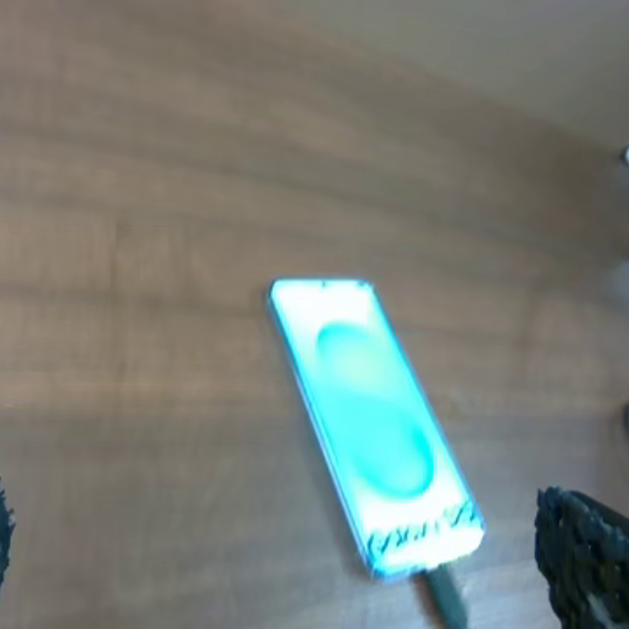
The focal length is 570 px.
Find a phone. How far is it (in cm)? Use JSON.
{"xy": [416, 523], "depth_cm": 24.9}
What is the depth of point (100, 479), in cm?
20.3
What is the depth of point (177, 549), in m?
0.202
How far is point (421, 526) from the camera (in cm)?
24.9
